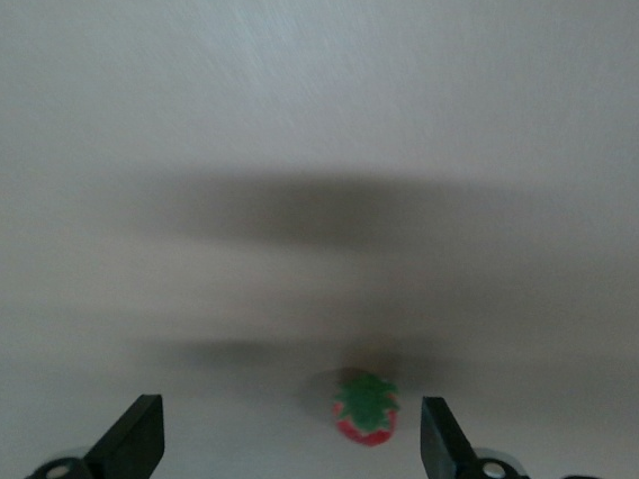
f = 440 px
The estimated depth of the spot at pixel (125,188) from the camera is 19 cm.
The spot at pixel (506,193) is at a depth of 19 cm.
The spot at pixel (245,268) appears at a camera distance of 20 cm.
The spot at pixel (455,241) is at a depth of 19 cm.
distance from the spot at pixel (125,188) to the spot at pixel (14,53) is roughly 7 cm
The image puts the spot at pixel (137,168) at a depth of 18 cm.
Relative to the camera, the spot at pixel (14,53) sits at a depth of 17 cm.
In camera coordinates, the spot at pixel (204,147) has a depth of 18 cm.
